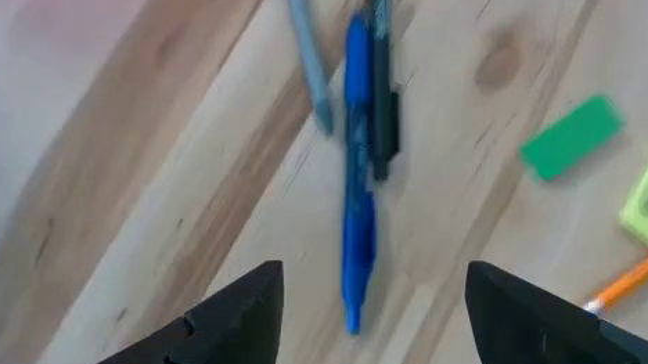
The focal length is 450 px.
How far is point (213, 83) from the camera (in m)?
0.20
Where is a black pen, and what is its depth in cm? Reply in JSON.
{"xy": [384, 139], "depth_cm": 19.5}
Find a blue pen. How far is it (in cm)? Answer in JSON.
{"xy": [359, 220], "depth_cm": 19.1}
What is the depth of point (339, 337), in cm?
19.4
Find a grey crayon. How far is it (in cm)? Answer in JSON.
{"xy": [316, 76], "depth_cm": 19.8}
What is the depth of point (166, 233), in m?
0.19
